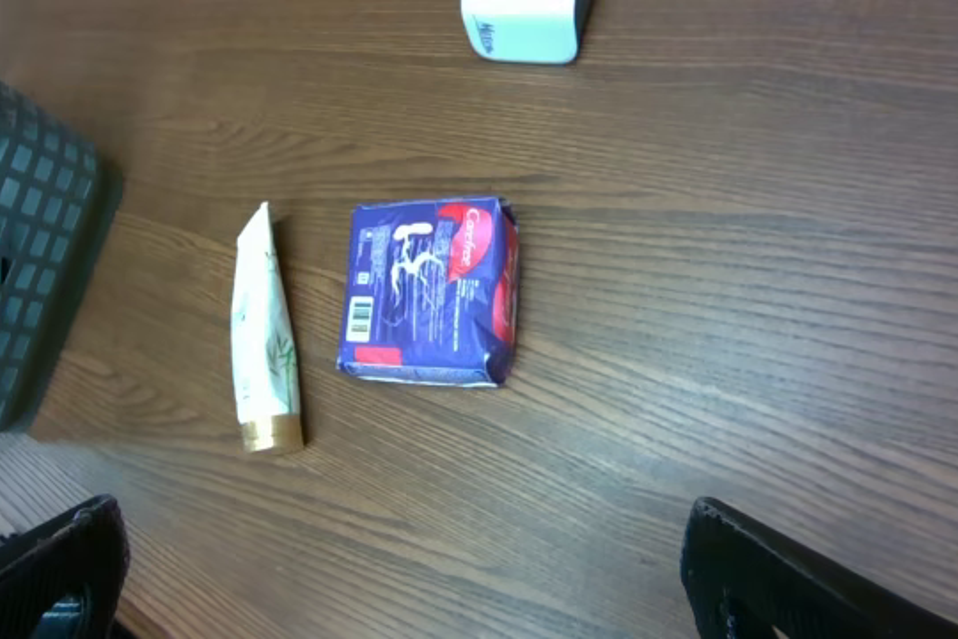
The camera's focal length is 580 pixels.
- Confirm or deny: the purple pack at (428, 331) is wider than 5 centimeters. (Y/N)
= Y.
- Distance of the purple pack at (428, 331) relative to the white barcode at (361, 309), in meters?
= 0.058
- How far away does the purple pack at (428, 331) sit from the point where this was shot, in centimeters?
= 39.2
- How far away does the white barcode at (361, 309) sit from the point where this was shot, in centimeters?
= 42.2
